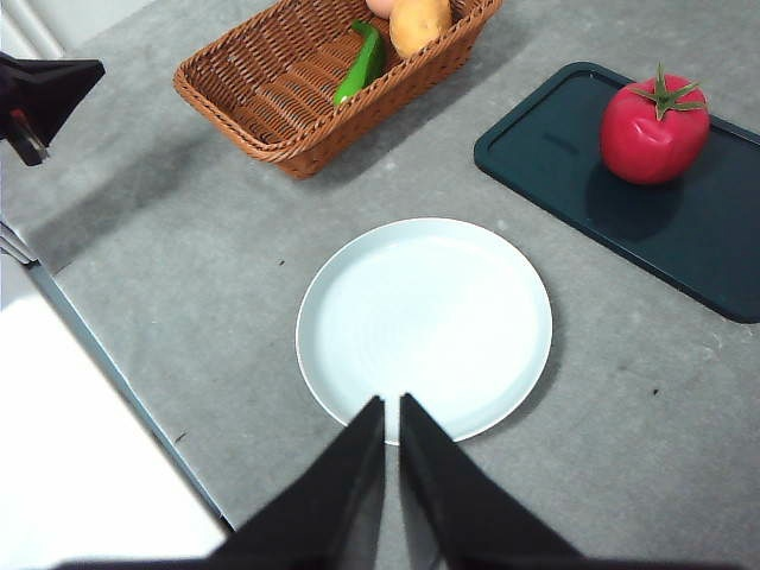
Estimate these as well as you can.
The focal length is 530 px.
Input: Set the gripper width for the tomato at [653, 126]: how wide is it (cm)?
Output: 7.3 cm
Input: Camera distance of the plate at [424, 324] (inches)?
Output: 15.8 in
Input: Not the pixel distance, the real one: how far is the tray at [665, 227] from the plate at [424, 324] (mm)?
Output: 198 mm
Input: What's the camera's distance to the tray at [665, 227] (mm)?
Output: 410 mm
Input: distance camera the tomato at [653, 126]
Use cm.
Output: 38.6 cm
